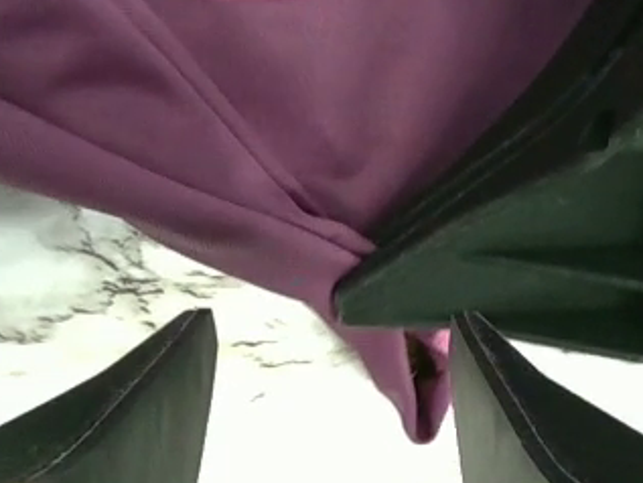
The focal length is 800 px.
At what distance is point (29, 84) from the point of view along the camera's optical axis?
14.3 centimetres

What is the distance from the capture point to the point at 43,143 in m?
0.15

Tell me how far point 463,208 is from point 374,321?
4.1 centimetres

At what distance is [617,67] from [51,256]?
0.12 meters

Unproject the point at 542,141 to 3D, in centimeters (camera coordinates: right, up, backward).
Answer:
(4.7, 2.1, -16.7)

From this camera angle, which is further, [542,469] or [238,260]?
[238,260]

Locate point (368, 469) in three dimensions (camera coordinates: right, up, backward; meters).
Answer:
(0.016, -0.079, -0.276)

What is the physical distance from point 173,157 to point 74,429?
83 millimetres

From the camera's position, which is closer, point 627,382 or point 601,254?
point 601,254

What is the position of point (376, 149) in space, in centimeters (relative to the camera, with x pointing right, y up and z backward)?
(1.4, 2.3, -19.6)

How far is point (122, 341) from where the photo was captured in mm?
193

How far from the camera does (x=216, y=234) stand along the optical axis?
6.88 inches

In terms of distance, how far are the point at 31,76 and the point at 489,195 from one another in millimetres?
95

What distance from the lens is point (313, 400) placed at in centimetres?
24.2

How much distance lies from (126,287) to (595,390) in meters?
0.23

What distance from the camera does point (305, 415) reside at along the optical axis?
0.797ft

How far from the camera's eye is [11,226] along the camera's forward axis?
0.16 metres

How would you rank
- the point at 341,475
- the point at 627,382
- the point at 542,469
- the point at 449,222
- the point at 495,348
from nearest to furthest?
the point at 542,469 → the point at 495,348 → the point at 449,222 → the point at 341,475 → the point at 627,382

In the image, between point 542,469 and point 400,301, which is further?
point 400,301

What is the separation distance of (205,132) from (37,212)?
3.8 centimetres

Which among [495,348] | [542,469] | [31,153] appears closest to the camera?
[542,469]

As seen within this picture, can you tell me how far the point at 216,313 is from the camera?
204 mm

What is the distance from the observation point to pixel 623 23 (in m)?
0.16
